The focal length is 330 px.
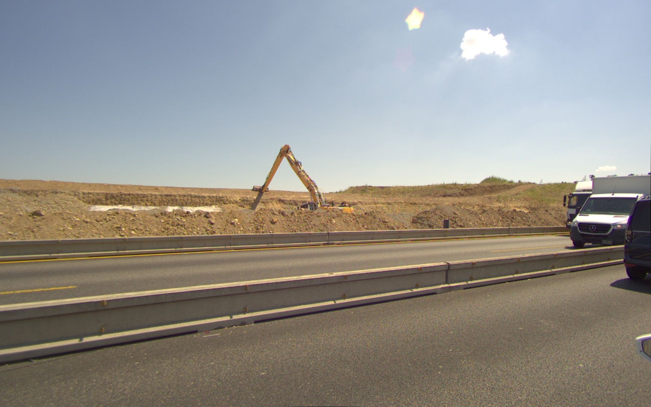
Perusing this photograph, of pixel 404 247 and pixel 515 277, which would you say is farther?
pixel 404 247

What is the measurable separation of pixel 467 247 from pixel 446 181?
2814 inches

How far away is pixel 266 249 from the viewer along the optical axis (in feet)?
35.2

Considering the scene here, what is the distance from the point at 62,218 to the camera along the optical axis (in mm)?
13845

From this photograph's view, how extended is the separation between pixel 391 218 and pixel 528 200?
6380 cm

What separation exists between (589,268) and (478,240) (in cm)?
628

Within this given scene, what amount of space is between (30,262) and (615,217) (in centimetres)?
1301

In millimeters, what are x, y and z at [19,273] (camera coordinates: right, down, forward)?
(-6224, 1312, 6726)

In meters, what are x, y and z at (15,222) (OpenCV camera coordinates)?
(-12.16, 0.62, 12.99)

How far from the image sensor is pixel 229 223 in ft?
55.8

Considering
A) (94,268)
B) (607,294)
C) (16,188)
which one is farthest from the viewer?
(16,188)

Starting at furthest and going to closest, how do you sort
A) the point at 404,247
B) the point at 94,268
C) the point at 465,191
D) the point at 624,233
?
1. the point at 465,191
2. the point at 404,247
3. the point at 94,268
4. the point at 624,233

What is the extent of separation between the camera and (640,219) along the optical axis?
7.66m

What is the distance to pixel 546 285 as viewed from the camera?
21.0 feet

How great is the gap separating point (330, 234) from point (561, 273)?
7701 mm

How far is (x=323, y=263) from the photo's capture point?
27.4ft

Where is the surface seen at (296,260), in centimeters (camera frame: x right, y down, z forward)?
(-83, 138, 874)

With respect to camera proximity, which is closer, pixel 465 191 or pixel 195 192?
pixel 195 192

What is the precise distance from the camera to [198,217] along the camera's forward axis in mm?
16730

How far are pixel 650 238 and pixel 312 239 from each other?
9.29 metres

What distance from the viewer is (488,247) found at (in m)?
12.0

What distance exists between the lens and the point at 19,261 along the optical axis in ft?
26.1

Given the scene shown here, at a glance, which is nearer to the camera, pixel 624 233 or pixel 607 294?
pixel 607 294
